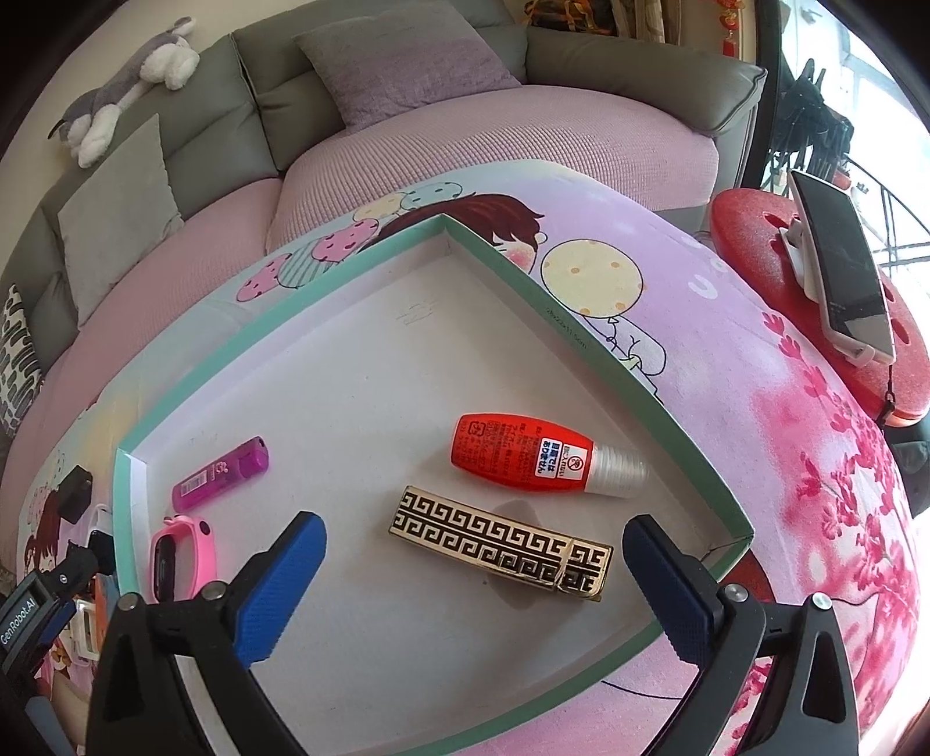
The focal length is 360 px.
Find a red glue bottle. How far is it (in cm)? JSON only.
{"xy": [511, 450], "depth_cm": 12.9}
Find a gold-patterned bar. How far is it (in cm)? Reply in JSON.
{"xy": [540, 557], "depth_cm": 11.4}
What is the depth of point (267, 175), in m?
0.633
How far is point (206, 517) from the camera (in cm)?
15.9
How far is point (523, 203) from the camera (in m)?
0.241
